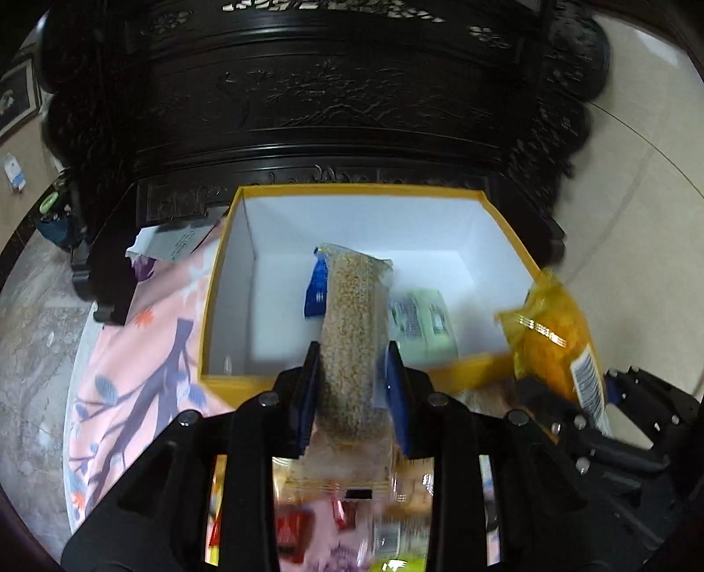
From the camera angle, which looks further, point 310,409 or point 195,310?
point 195,310

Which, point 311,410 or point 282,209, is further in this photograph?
point 282,209

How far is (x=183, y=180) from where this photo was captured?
1.055ft

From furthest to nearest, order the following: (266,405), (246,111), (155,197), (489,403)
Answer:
(155,197) > (246,111) > (489,403) > (266,405)

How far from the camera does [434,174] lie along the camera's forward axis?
396mm

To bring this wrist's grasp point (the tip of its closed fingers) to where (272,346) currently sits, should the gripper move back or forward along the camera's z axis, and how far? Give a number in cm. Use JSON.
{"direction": "forward", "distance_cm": 15.4}

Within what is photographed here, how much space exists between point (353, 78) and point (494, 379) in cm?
38.2

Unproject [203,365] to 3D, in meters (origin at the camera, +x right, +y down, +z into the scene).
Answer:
(-0.096, 0.055, 0.150)

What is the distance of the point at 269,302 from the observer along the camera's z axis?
1.056 ft

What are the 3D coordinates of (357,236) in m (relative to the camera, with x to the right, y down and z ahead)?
(0.009, -0.058, 0.362)

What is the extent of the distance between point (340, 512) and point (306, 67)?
469mm

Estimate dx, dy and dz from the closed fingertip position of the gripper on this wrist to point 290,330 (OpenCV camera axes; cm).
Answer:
(-7.0, 2.3, 17.0)

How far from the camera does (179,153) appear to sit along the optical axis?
0.985ft

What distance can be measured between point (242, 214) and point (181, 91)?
0.654 feet

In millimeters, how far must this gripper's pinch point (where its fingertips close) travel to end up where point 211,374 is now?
106

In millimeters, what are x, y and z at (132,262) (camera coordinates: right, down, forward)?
(-357, -28, 333)

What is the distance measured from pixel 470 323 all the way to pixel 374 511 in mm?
255

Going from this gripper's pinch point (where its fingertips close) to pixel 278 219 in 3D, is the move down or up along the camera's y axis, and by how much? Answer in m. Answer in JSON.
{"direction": "up", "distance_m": 0.109}

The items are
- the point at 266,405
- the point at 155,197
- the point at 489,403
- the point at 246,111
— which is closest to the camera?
the point at 266,405

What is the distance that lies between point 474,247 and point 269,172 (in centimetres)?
31.5

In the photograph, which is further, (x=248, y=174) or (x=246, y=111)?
(x=248, y=174)

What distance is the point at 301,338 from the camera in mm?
296

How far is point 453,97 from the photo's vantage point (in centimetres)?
30.7

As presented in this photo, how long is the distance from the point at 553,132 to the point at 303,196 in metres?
0.375

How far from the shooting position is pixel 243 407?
2.85 inches

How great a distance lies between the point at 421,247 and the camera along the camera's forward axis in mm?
394

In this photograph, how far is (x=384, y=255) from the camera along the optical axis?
388 mm
